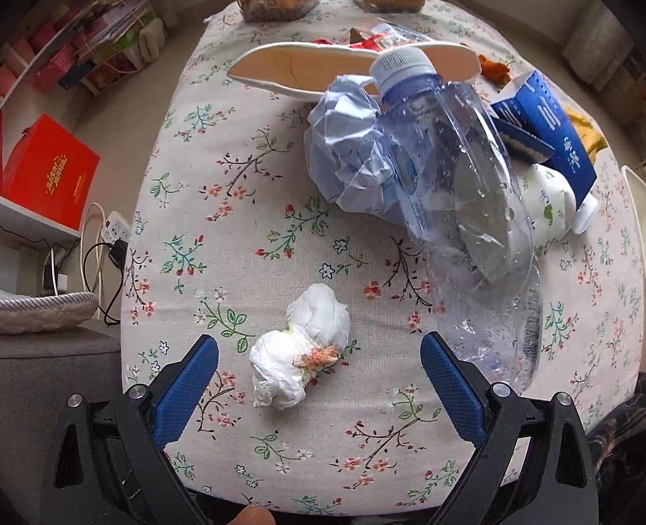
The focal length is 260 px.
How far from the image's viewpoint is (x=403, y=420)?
5.19 inches

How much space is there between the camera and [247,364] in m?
0.14

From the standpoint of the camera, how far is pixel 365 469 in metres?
0.13

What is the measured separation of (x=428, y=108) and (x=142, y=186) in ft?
0.71

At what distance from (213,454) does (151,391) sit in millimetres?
116

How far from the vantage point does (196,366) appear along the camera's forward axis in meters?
0.09

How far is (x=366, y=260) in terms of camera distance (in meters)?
0.15

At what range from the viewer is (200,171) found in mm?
172

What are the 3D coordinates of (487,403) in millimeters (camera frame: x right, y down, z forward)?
(53, 45, 61)

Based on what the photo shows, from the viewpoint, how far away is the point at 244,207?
163 millimetres

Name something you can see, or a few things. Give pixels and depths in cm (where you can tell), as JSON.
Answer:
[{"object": "paper bowl", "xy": [307, 68], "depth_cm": 10.2}, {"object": "crumpled white tissue", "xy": [301, 356], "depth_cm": 12.2}, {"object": "clear plastic bottle", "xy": [462, 210]}, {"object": "floral cloth", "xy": [224, 223], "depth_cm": 16.2}]

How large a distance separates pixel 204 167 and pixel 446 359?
19.5cm

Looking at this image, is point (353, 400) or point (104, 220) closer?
point (353, 400)

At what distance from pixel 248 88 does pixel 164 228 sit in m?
0.14

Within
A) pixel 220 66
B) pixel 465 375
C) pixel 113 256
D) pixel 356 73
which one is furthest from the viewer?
pixel 113 256

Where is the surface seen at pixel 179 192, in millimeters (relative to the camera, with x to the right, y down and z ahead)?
(-109, -54, 169)

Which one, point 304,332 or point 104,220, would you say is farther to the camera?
point 104,220

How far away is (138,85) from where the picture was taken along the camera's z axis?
58.9 cm
